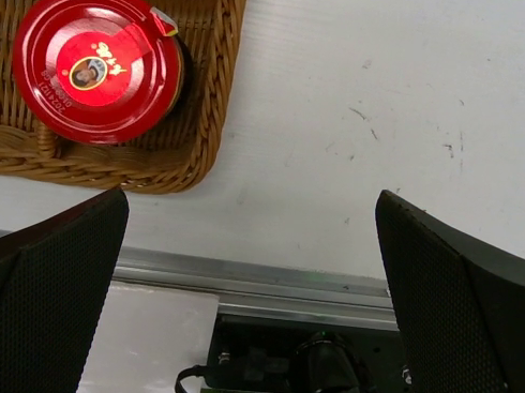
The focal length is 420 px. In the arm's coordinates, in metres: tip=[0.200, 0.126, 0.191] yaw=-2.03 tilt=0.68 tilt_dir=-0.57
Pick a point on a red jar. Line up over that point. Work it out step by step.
Red jar: pixel (100, 56)
Going straight down, the gripper lands at: (238, 125)
Error right in the picture ≈ -0.059 m
Error up in the picture ≈ 0.050 m
Picture right, in the arm's axes = (cos(yaw), sin(yaw)) = (cos(-2.03), sin(-2.03)) = (-0.443, -0.896)
Picture up, in the arm's axes = (-sin(yaw), cos(yaw)) = (0.896, -0.443)
Move = error right × picture right + error up × picture up = -0.059 × (-0.443, -0.896) + 0.050 × (0.896, -0.443) = (0.071, 0.031) m
New position = tip + move = (0.200, 0.126) + (0.071, 0.031) = (0.271, 0.157) m
Length of the move = √(0.071² + 0.031²) = 0.077 m
Lined up before moving (within 0.02 m)? 0.077 ≥ 0.02, so no
